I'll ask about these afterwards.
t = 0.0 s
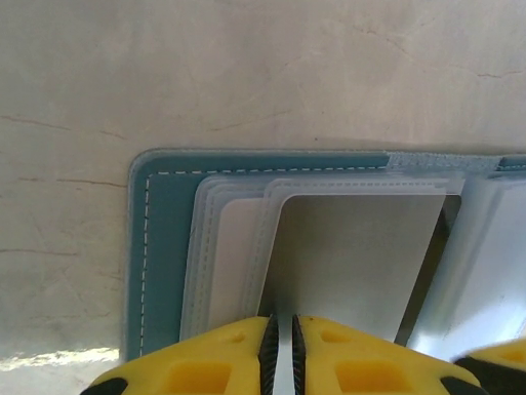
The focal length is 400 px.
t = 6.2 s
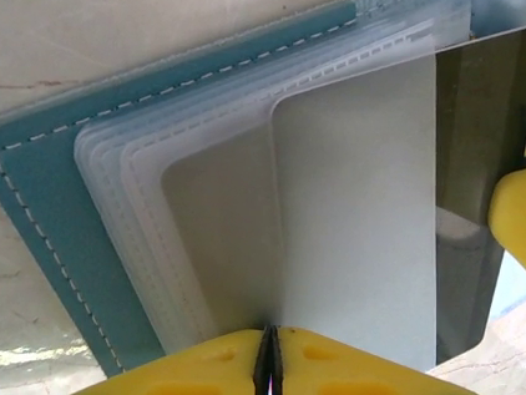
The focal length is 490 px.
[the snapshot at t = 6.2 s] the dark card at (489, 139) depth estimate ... 9 cm
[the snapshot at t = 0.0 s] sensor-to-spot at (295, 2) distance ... 7 cm
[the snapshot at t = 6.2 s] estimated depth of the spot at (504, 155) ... 10 cm
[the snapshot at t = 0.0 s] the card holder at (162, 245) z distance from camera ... 8 cm
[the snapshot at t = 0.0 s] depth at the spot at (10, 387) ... 8 cm
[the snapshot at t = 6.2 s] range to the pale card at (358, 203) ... 9 cm
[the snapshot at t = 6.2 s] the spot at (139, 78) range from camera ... 7 cm
